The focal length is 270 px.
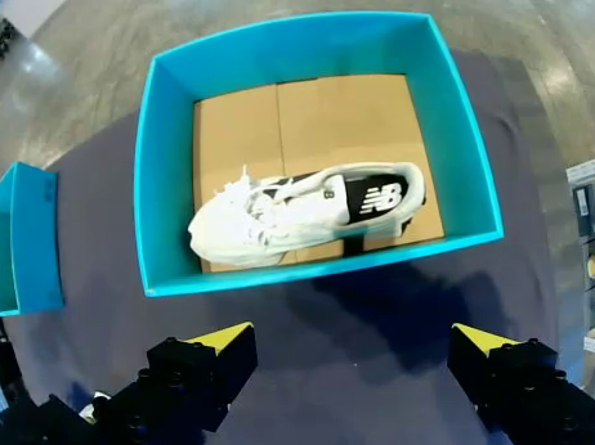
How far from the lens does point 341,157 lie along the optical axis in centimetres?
37.5

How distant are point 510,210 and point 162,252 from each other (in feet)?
1.646

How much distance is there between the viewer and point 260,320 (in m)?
0.365

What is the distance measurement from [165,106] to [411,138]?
1.173 ft

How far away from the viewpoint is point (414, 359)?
333mm

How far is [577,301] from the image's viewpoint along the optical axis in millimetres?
301

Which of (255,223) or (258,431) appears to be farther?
(258,431)

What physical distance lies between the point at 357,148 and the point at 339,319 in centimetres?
24.4

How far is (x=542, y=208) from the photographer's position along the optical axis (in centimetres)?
33.1

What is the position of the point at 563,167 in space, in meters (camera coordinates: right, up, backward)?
(0.513, 0.118, -0.333)

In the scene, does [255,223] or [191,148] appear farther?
[191,148]

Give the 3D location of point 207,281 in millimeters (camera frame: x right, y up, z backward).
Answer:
(-90, -56, -253)

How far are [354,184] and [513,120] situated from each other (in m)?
0.346

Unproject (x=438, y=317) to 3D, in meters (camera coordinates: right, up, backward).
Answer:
(0.199, -0.139, -0.336)

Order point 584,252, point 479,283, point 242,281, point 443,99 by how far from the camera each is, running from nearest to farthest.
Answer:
point 242,281, point 443,99, point 479,283, point 584,252

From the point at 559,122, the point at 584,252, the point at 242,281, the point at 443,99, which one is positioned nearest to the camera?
the point at 242,281

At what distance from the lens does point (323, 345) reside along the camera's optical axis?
35.1cm

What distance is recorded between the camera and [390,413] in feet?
1.072

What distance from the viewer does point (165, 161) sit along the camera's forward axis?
31.8 centimetres

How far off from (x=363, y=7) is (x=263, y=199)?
1547 millimetres

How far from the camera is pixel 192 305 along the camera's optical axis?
378 millimetres

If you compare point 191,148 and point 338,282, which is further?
point 191,148

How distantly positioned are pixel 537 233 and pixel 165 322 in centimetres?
63.9
